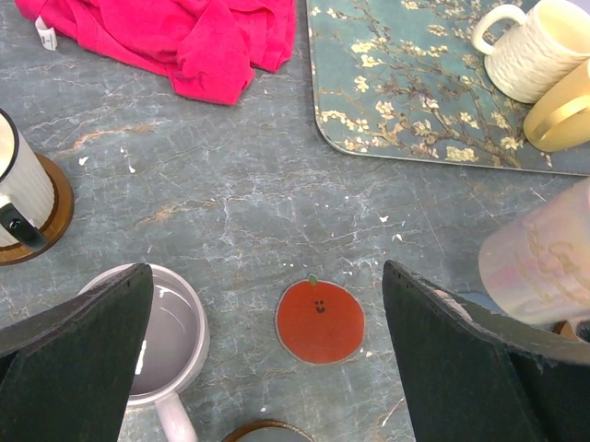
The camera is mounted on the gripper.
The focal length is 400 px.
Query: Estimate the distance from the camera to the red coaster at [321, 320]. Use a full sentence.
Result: The camera depth at the red coaster at [321, 320] is 0.379 m.
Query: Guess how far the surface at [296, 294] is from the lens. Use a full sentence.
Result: In camera coordinates, the surface at [296, 294] has a depth of 0.383 m.
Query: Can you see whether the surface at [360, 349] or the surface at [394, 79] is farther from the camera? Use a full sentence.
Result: Between the surface at [360, 349] and the surface at [394, 79], the more distant from the lens is the surface at [394, 79].
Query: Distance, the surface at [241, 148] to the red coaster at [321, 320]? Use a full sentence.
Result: The red coaster at [321, 320] lies at a distance from the surface at [241, 148] of about 0.197 m.
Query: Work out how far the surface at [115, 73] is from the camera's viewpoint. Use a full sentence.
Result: In this image, the depth of the surface at [115, 73] is roughly 0.423 m.
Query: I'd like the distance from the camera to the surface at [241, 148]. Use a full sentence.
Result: From where the picture was taken, the surface at [241, 148] is about 0.427 m away.
